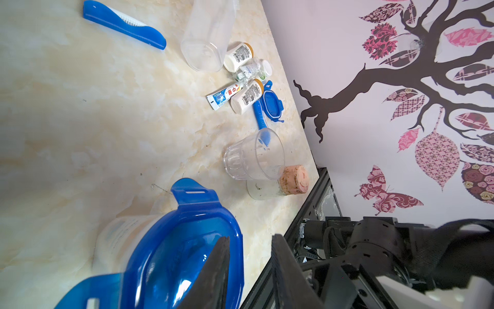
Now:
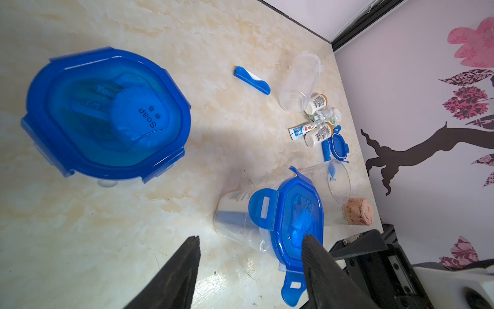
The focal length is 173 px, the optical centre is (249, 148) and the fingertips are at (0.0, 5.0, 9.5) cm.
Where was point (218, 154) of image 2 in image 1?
[78, 166]
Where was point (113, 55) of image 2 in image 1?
out of view
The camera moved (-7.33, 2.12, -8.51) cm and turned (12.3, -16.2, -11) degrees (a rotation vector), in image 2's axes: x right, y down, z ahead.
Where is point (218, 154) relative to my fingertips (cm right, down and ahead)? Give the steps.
In image 1: (78, 166)
Lens distortion: small
With the camera's turn undone = (78, 166) rotated by (-12.3, 16.2, 11) degrees = (149, 174)
Disparity in x = 149 - 218 = -69 px
Pixels from centre = 149 - 249 = -100 px
Depth = (focal length * move right - pixels from centre * move ahead) / disparity = (173 * (-7.33) - (-100) * (-8.51)) / (-69) = (-1268.09 - 851) / (-69) = -2119.09 / (-69) = 30.7 cm
Right of the camera = (x - centre x) * depth / focal length = (218 - 249) * 30.7 / 173 = -5.5 cm
Down from the camera = (y - centre y) * depth / focal length = (154 - 148) * 30.7 / 173 = 1.1 cm
From the fingertips = (right, down, depth) - fingertips = (-5.5, 1.1, 30.7) - (0.0, 5.0, 9.5) = (-5.5, -3.9, 21.2) cm
Between the fingers? no
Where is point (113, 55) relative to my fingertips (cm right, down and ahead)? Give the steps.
In image 1: out of view, so can't triangulate
Depth: about 11.7 cm
Right of the camera: about -9.2 cm
Down from the camera: about -5.9 cm
From the fingertips = (right, down, depth) - fingertips = (-9.2, -5.9, 11.7) - (0.0, 5.0, 9.5) = (-9.2, -10.9, 2.2) cm
Between the fingers? no
